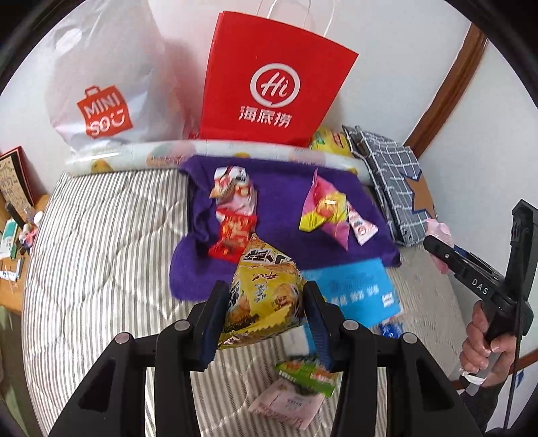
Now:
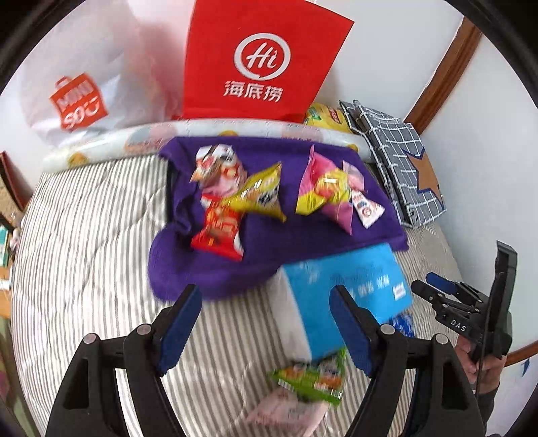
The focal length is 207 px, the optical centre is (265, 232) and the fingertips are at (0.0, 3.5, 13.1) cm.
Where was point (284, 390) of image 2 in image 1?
[283, 382]
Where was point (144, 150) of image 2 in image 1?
[164, 164]
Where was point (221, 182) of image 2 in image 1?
[235, 199]
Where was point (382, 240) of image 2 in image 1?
[375, 255]
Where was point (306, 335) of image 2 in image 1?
[304, 332]
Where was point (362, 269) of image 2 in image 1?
[354, 278]
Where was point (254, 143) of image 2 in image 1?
[264, 165]
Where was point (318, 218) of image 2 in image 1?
[318, 235]
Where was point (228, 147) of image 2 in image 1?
[242, 169]
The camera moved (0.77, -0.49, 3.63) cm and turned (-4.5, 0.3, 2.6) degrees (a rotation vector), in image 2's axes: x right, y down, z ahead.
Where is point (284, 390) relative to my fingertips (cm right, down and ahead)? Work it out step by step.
Same point in image 1: (283, 382)
Lens distortion: too large to triangulate
Estimated depth ~ 14.8 cm
Right of the camera ~ 1.7 cm
Down from the camera ~ 14.4 cm
Offset = (right, down, depth) - fingertips = (1.7, 14.4, 14.8) - (0.0, 3.5, 13.1) = (1.7, 10.9, 1.7) cm
Would the fingertips close on that exact spot? no
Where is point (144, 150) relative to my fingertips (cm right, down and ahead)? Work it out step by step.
Same point in image 1: (164, 164)
Lens distortion: too large to triangulate
Estimated depth ~ 24.9 cm
Right of the camera ~ -18.0 cm
Down from the camera ~ -12.3 cm
Offset = (right, down, depth) - fingertips = (-18.0, -12.3, 24.9) - (0.0, 3.5, 13.1) = (-18.0, -15.8, 11.8) cm
Would the fingertips close on that exact spot? no
